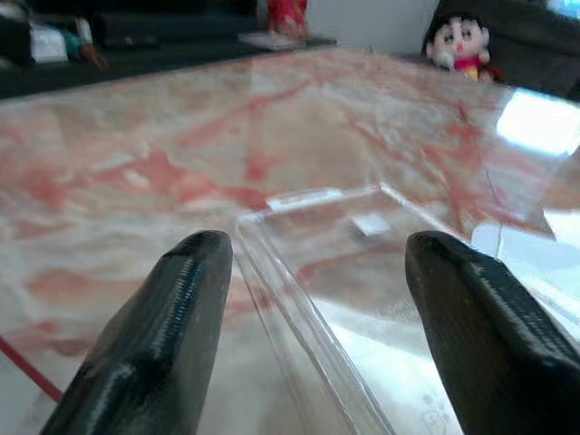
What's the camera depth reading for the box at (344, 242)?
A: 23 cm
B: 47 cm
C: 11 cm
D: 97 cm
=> A: 23 cm
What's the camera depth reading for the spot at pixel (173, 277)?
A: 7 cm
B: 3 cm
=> A: 7 cm
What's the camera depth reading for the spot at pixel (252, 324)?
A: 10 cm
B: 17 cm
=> B: 17 cm
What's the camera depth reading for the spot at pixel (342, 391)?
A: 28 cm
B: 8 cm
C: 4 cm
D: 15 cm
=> D: 15 cm
